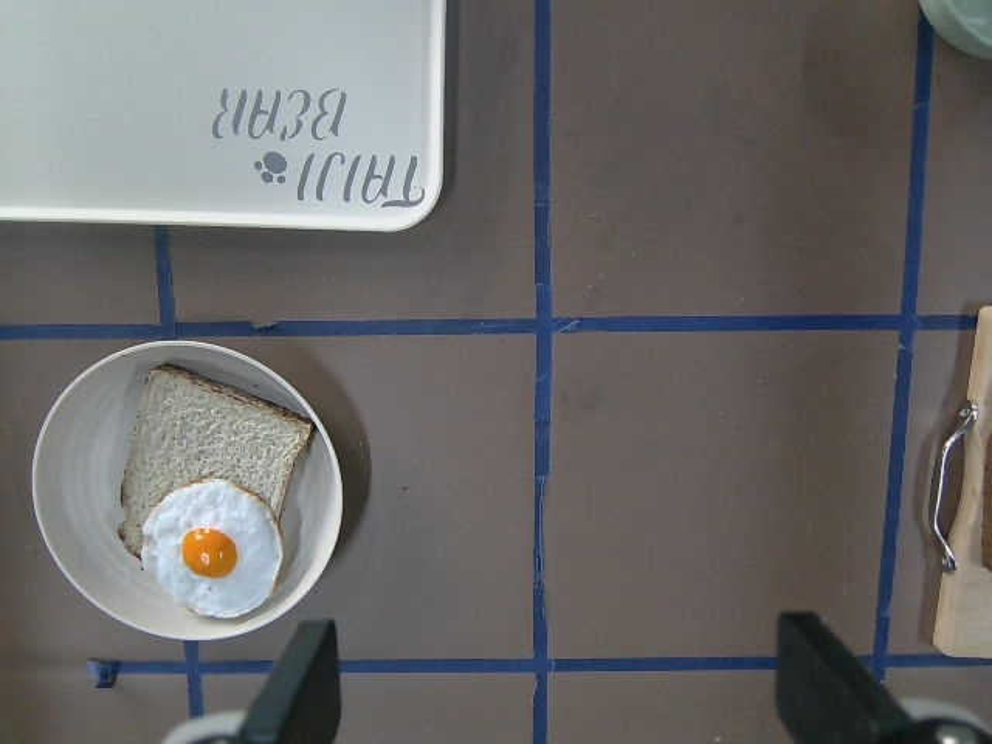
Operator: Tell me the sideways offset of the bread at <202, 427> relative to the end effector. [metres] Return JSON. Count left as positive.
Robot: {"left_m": 0.203}
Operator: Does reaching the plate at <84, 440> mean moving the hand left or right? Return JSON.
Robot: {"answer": "left"}
